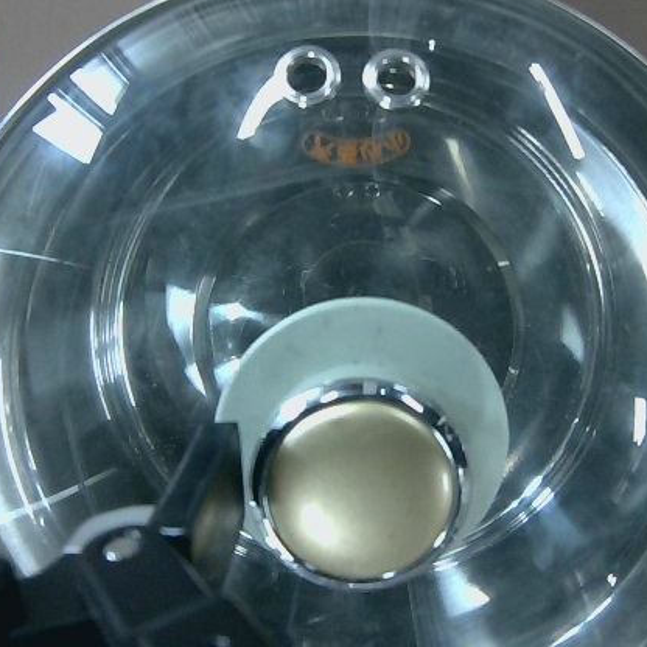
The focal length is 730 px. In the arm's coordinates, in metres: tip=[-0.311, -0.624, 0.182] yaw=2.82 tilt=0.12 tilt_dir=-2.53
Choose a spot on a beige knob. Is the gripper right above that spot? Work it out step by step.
Beige knob: at (361, 482)
Spot straight below the gripper: (445, 447)
Gap right in the image: about -0.018 m
Gap up in the image: about -0.001 m
Image right, in the arm's axes = (cos(yaw), sin(yaw)) = (cos(2.82), sin(2.82)) = (-0.949, 0.316)
Image up, in the arm's axes = (-sin(yaw), cos(yaw)) = (-0.316, -0.949)
Move = gap right * image right + gap up * image up = -0.018 * (-0.949, 0.316) + (-0.001) * (-0.316, -0.949) = (0.017, -0.005) m
Goal = tip + move = (-0.311, -0.624) + (0.017, -0.005) = (-0.294, -0.629) m
Length of the move = sqrt(0.017^2 + (-0.005)^2) = 0.018 m
Lined up (within 0.02 m)? 0.018 < 0.02, so yes
